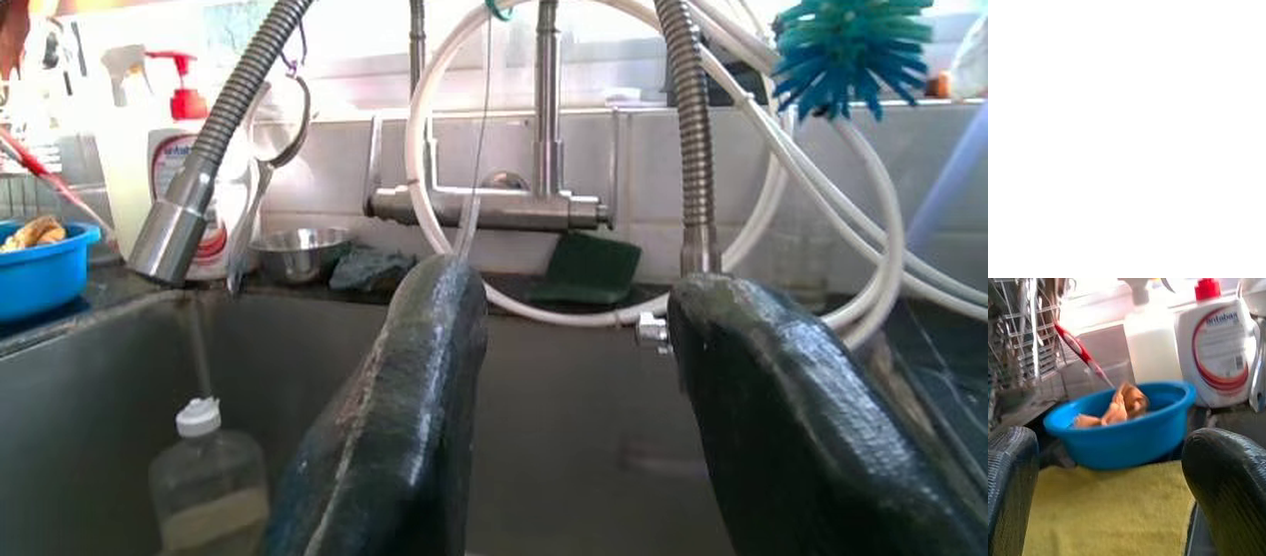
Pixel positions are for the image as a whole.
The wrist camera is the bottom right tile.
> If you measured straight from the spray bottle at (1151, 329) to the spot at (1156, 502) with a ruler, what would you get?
About 285 millimeters, straight-line.
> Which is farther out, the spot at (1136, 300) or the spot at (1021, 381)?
I think the spot at (1136, 300).
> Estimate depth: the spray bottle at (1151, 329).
Somewhere near 493 millimeters.
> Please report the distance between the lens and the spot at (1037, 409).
I'd estimate 554 millimeters.
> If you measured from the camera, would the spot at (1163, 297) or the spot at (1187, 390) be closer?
Should be the spot at (1187, 390).
